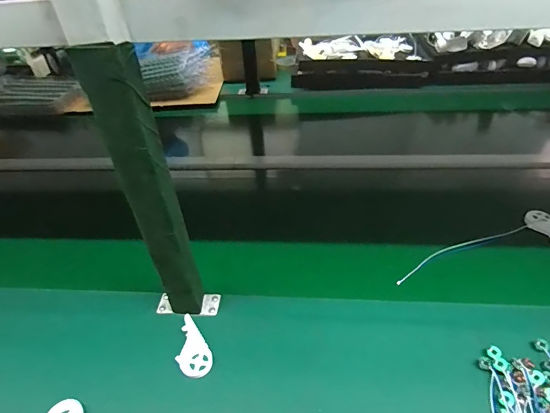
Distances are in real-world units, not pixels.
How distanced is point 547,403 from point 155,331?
537mm

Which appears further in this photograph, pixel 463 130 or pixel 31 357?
pixel 463 130

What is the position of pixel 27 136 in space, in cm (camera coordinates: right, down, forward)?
(-89.5, -25.0, 130.0)

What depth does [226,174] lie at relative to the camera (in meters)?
1.46

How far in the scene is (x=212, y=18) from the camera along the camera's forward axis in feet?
1.12

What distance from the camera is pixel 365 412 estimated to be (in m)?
0.44

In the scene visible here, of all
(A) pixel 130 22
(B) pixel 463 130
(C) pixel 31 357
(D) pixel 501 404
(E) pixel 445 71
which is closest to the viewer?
(A) pixel 130 22

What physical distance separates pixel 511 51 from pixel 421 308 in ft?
3.53

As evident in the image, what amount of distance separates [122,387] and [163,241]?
214 millimetres

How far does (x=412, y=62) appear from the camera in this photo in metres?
1.23

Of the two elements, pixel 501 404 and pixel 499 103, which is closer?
pixel 501 404

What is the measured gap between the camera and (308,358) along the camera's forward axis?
0.50 meters

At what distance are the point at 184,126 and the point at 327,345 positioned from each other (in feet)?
3.53

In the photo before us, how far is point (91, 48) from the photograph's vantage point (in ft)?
1.05

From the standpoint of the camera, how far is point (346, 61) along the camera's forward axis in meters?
1.24

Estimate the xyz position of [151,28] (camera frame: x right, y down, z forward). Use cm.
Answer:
(-11.8, -16.9, 35.4)

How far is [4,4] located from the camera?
0.34 meters

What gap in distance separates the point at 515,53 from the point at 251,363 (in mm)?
1293

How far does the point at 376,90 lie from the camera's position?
4.276 feet

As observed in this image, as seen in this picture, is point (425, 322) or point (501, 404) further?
point (425, 322)

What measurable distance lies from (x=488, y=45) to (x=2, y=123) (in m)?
1.65

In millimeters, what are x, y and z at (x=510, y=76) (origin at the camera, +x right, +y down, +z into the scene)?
(768, -422, 1224)

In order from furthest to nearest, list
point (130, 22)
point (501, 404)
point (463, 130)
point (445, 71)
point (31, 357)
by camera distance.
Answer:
1. point (463, 130)
2. point (445, 71)
3. point (31, 357)
4. point (501, 404)
5. point (130, 22)
